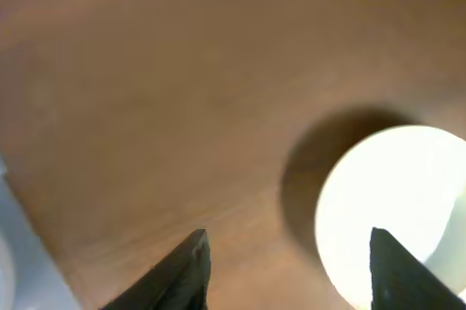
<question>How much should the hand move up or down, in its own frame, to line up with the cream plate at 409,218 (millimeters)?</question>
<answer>Down 192 millimeters.</answer>
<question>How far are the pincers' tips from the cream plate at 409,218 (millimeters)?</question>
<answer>Approximately 340 millimeters.</answer>
